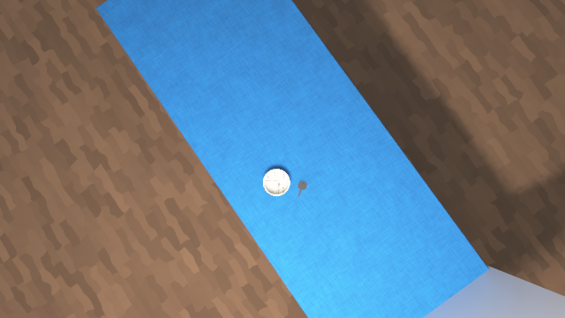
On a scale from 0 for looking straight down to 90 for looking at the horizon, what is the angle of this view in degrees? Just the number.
4
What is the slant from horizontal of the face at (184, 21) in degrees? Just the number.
0
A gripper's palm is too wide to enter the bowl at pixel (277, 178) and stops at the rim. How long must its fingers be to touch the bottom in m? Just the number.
0.018
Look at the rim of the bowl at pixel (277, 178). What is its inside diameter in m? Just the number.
0.074
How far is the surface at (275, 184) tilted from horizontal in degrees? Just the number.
1
